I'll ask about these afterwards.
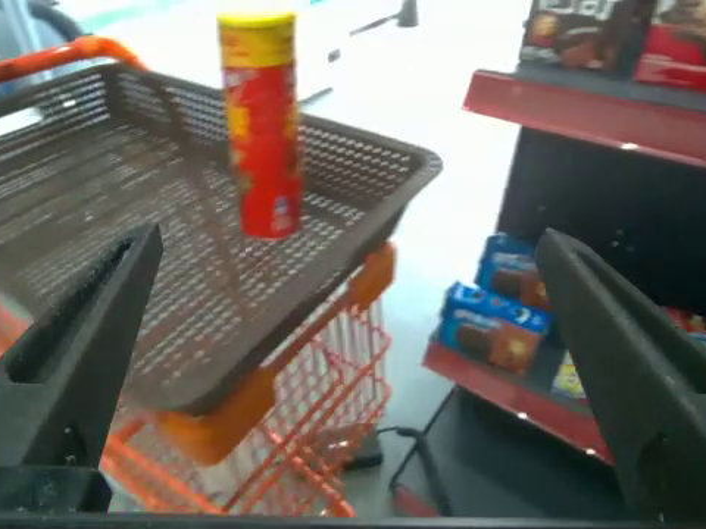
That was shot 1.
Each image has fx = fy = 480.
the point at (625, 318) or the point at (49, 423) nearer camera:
point at (49, 423)
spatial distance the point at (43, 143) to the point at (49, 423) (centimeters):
59.0
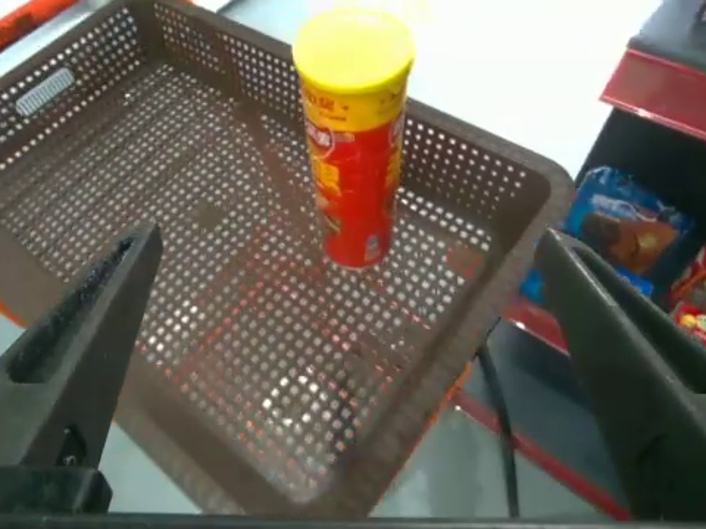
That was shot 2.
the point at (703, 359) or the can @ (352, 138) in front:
point at (703, 359)
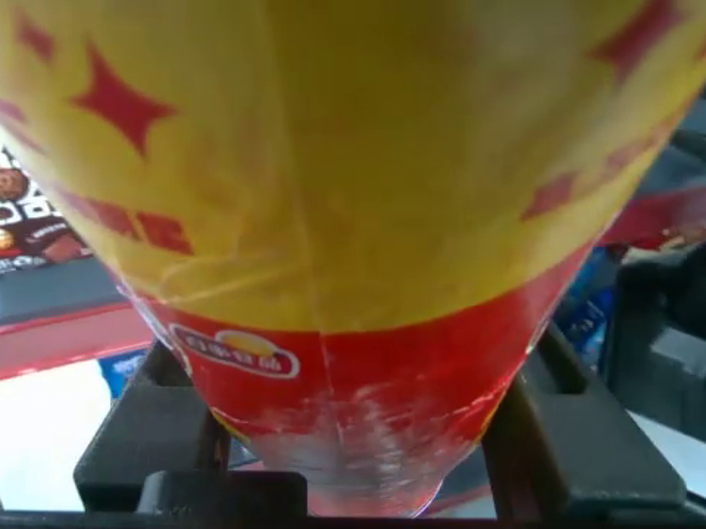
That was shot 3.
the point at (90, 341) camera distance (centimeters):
32.5
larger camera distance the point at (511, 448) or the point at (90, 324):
point at (90, 324)
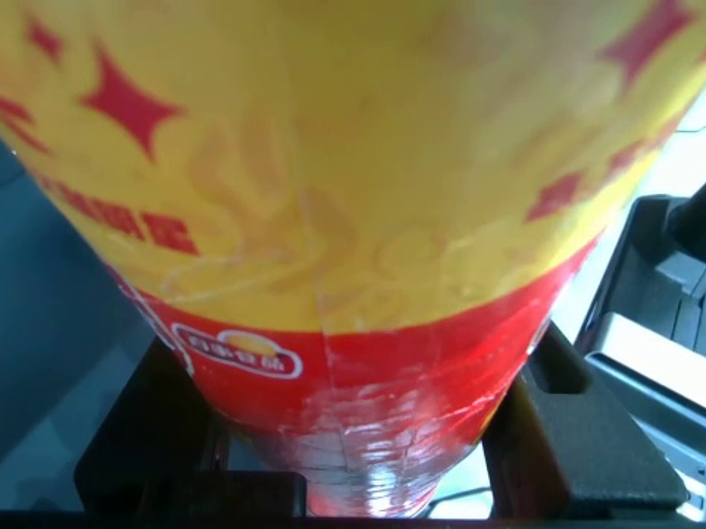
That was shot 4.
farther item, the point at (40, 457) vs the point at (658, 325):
point at (658, 325)
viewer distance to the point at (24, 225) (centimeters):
29.8
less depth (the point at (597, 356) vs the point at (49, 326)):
point at (49, 326)
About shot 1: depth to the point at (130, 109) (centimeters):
57.9
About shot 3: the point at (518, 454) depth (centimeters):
8.1
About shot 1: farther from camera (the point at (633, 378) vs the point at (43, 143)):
point at (43, 143)
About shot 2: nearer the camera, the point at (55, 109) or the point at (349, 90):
point at (349, 90)
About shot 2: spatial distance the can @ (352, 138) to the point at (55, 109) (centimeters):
37.9
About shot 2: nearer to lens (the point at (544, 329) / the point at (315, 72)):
point at (315, 72)
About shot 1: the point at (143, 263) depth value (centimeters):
11.2
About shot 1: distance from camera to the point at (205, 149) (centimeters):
53.5
